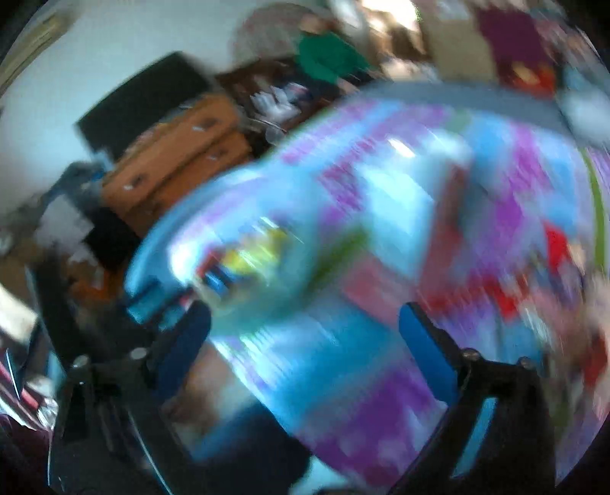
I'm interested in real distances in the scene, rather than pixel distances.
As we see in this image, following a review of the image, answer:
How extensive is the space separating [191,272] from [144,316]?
288 mm

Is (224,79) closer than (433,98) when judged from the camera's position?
No

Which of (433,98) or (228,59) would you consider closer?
(433,98)

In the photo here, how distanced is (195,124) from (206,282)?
942 millimetres

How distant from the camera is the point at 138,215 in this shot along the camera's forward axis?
95.0cm

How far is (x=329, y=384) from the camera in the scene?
23.5cm

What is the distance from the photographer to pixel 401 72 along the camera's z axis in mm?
3012

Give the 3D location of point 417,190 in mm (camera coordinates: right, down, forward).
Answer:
(90, -40, 163)

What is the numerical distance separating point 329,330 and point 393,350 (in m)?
0.09

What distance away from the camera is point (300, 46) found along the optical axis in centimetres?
125.6

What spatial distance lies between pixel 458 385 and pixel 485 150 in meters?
0.59

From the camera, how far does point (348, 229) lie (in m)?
0.41

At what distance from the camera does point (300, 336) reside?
0.29 m

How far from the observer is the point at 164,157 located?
0.91 m

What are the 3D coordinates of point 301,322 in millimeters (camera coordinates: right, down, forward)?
(1, 109, 303)

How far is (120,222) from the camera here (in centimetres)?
92.4

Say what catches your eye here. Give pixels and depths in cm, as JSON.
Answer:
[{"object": "tub", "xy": [160, 244], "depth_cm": 41.5}]

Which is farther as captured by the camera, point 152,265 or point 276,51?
point 276,51
